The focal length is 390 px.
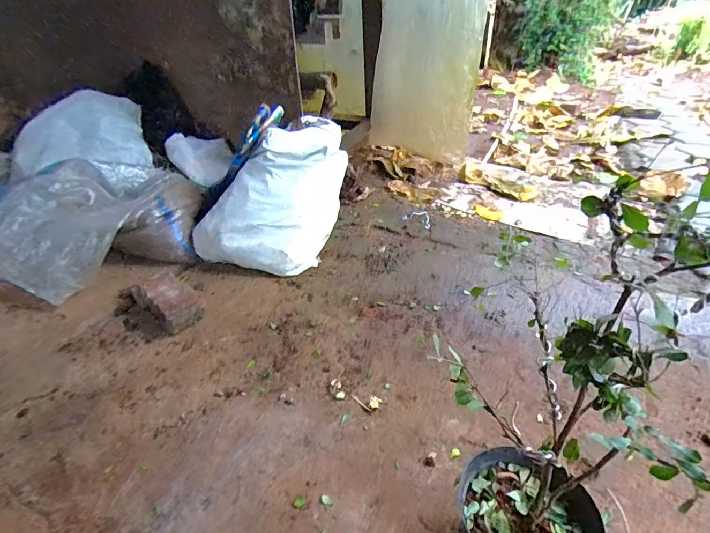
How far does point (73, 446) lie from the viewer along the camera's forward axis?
2.385 feet

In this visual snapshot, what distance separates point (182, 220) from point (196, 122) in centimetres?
56.5

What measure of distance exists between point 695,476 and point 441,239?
1.022m

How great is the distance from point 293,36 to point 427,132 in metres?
0.656

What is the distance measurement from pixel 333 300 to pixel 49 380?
65.1cm

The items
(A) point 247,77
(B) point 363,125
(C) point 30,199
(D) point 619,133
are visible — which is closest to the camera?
(C) point 30,199

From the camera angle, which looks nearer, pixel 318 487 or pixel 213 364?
pixel 318 487

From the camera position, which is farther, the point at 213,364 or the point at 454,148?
the point at 454,148

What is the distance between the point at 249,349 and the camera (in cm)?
91.2

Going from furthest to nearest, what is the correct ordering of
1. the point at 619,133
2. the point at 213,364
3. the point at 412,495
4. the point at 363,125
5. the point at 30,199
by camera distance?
the point at 619,133 > the point at 363,125 > the point at 30,199 > the point at 213,364 > the point at 412,495

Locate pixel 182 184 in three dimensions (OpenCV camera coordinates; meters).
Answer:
(-0.635, -0.304, 1.439)

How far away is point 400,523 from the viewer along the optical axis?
0.602 m

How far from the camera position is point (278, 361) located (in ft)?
2.905

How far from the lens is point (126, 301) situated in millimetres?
1041

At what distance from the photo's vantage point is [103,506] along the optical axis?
0.626 metres

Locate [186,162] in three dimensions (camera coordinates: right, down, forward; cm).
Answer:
(-62.3, -38.4, 144.3)

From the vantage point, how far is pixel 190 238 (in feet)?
4.057

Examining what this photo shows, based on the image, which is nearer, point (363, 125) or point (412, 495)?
point (412, 495)

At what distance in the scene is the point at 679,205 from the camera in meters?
1.496

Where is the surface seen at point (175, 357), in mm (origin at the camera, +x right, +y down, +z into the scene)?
(-409, 207, 887)

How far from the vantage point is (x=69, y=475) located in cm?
67.2

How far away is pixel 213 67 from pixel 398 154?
0.916 m

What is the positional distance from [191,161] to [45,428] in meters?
1.001
